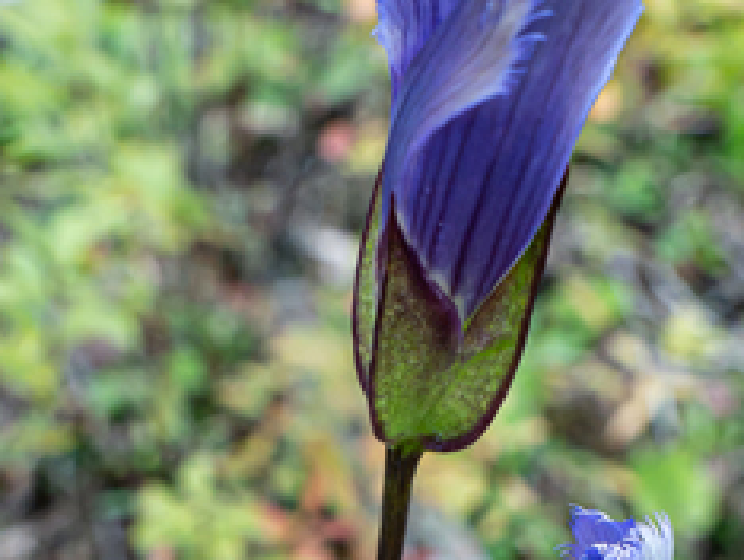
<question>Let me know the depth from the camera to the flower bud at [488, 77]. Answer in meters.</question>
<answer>About 0.11 meters.</answer>
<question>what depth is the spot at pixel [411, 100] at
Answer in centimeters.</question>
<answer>About 11 centimeters.</answer>
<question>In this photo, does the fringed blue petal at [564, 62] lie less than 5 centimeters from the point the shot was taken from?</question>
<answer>No.</answer>
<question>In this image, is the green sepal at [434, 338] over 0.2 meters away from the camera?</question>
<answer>No.</answer>
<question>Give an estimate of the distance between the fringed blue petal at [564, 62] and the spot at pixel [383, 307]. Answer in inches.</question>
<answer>About 1 inch.</answer>
